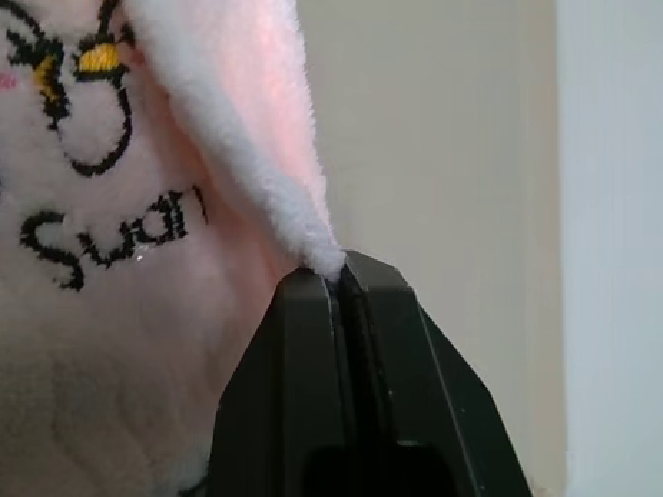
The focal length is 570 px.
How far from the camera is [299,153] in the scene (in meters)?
0.105

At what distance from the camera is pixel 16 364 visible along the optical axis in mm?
74

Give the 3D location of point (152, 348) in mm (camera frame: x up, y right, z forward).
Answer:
(-17, -30, 93)

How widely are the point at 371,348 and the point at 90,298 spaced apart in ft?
0.152

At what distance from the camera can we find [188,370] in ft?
0.313

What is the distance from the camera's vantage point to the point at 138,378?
90 millimetres

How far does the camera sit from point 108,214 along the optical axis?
9.0 centimetres

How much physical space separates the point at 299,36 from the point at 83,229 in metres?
0.062

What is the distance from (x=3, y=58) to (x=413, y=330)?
70 millimetres

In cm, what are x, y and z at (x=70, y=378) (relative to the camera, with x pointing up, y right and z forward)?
(-1.9, -3.8, 8.1)

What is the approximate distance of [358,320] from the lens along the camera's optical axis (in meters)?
0.074

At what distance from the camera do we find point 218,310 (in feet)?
0.324

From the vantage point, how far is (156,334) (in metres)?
0.094

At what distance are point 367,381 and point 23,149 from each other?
0.196 ft

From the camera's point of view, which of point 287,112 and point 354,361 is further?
point 287,112

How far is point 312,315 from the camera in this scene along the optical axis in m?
0.073

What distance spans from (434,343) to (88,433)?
5.2 centimetres

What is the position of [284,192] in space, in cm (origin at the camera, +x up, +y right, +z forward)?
(0.9, -0.8, 9.1)
